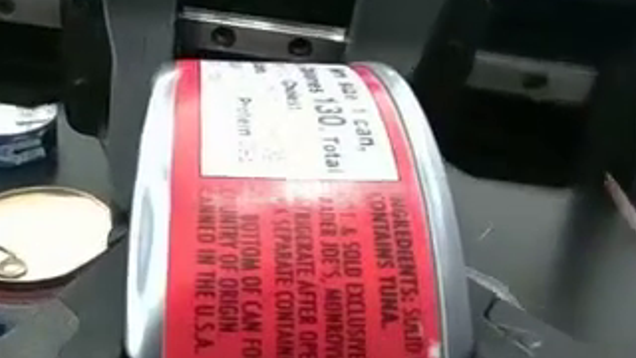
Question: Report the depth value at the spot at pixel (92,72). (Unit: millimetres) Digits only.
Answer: 148

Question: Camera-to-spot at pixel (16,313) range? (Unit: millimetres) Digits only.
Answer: 299

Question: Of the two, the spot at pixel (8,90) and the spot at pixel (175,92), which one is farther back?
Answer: spot at pixel (8,90)

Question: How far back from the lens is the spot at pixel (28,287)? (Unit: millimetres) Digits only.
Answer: 295

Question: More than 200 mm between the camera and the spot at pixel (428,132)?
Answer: no

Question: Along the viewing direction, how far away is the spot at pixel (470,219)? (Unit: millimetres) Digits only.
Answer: 538

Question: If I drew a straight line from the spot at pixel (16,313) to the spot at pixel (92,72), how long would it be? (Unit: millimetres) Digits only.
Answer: 200

